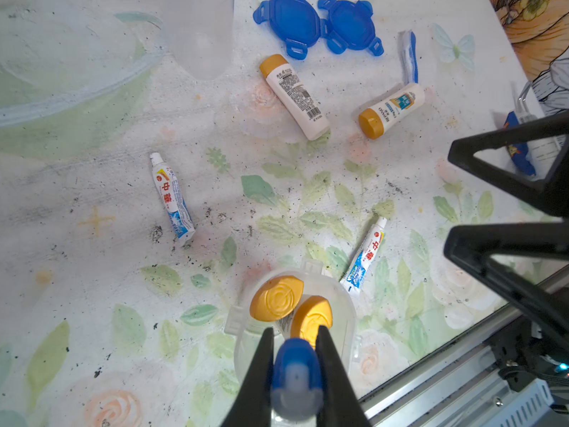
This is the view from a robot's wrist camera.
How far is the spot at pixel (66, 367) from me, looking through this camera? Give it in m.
approx. 0.235 m

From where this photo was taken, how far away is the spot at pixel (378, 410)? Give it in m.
approx. 0.283 m

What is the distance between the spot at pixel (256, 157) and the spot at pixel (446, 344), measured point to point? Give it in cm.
approx. 34.9 cm

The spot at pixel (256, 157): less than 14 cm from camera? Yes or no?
no

